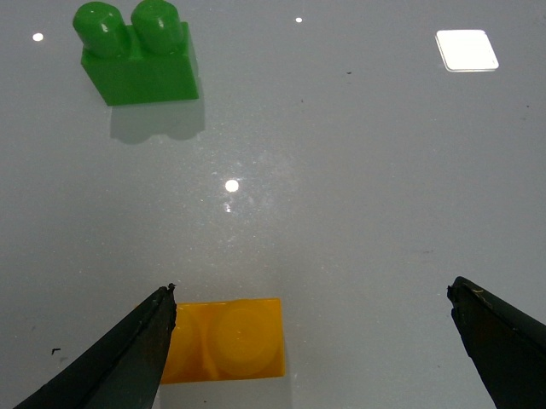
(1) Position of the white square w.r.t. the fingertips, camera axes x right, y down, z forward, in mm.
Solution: (146, -148, 167)
